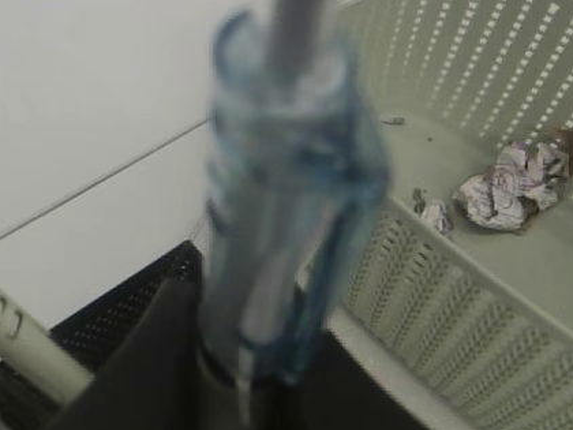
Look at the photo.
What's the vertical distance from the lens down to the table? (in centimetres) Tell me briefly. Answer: It's 25.2 cm up.
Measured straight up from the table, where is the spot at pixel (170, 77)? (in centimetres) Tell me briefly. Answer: Its height is 0.0 cm.
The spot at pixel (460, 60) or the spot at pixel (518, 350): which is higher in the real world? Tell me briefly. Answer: The spot at pixel (518, 350) is higher.
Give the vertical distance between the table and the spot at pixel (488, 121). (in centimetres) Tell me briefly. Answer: It's 1.7 cm up.
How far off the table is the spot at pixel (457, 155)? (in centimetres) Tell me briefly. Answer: It's 0.0 cm up.
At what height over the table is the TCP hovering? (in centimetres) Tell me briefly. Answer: I'd estimate 14.2 cm.
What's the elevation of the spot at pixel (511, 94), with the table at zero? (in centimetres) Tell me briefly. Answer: Its height is 3.6 cm.
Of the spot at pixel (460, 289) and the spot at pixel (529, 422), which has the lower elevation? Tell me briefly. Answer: The spot at pixel (529, 422) is lower.
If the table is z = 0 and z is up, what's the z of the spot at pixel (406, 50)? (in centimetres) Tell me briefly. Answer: It's 3.7 cm up.
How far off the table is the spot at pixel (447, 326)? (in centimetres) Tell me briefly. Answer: It's 5.5 cm up.
